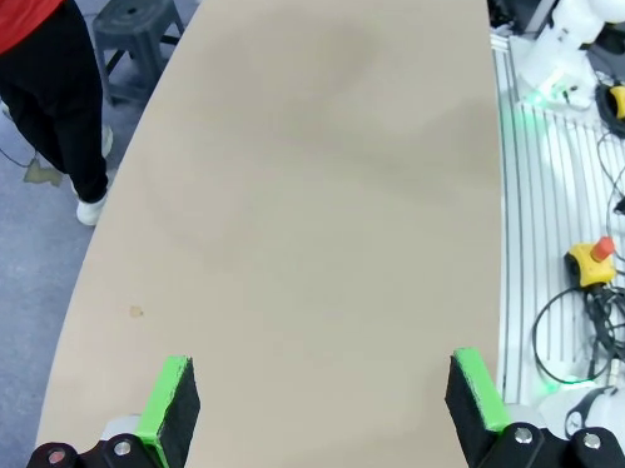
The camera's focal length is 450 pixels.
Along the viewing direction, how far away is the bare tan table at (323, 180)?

I'd estimate 67.5 centimeters.

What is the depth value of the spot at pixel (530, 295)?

That's 77.4 centimeters.

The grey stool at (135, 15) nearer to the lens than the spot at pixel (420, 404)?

No

